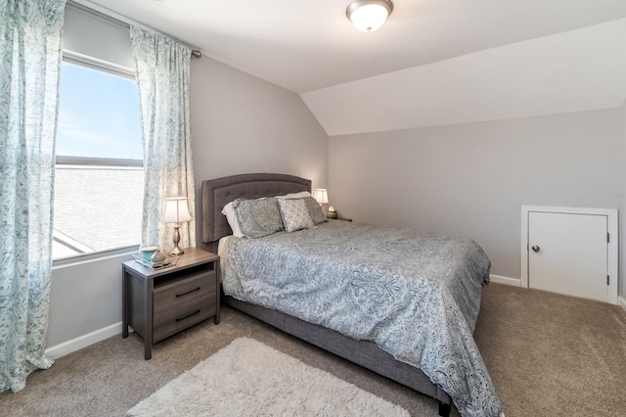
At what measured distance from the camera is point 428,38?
2.50m

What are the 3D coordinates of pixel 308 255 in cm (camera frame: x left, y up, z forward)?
(3, -36, 213)

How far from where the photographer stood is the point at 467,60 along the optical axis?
114 inches

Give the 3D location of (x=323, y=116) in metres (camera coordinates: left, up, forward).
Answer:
(-0.17, 1.48, 4.49)

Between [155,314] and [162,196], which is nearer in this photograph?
[155,314]

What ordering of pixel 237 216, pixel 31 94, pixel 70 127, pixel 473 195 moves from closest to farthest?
pixel 31 94 → pixel 70 127 → pixel 237 216 → pixel 473 195

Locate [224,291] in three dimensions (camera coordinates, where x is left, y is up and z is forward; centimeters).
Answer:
(84, -78, 263)

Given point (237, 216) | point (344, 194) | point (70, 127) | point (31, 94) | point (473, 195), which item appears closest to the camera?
point (31, 94)

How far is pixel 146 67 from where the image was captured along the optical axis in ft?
7.68

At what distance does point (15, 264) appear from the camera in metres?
1.71

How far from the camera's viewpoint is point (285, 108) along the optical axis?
3.93 metres

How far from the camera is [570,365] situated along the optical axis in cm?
192

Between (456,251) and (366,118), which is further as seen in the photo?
(366,118)

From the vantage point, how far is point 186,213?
7.92 ft

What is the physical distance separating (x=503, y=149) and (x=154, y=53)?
12.7 feet

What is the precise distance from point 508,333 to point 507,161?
6.79 feet

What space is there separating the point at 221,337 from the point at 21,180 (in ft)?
5.64

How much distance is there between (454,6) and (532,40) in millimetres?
1080

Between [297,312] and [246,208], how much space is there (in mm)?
1194

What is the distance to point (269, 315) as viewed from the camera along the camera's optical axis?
7.70ft

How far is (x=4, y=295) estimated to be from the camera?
1.68 m

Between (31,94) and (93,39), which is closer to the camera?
(31,94)

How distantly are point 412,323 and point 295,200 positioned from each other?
197 centimetres
